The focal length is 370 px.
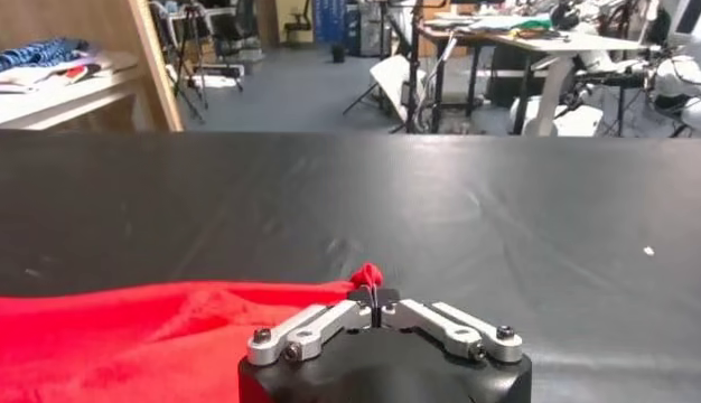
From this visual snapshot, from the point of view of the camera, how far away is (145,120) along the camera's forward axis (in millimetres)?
1120

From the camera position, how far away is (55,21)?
1201mm

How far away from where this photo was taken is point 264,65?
527.1cm

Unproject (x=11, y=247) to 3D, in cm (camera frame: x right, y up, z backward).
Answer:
(-27.8, -3.8, -30.2)

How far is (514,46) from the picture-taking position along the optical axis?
134.3cm

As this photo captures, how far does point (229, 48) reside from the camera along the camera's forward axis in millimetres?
5367

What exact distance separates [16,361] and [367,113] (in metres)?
3.163

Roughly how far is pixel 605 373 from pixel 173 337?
0.810 ft

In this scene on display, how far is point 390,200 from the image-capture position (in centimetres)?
35.2

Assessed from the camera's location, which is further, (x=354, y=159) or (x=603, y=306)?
(x=354, y=159)

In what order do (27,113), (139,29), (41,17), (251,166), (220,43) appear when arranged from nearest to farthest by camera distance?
(251,166) < (27,113) < (139,29) < (41,17) < (220,43)

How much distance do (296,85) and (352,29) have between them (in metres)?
2.342

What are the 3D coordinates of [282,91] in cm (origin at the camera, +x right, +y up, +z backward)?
(-73.0, 118.7, -400.0)

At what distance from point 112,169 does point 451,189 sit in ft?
1.260

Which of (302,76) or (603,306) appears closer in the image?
(603,306)

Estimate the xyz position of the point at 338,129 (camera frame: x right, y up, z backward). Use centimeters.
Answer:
(-9.2, 56.4, -290.1)

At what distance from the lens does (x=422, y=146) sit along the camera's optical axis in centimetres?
46.4

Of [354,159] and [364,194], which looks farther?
[354,159]

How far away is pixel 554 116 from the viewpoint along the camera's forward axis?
158.0cm

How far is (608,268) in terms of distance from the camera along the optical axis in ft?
0.864

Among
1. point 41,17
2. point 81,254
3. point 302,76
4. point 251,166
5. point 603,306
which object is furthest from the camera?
point 302,76

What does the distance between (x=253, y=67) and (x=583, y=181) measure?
5.319m

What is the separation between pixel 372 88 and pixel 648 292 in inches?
144.03
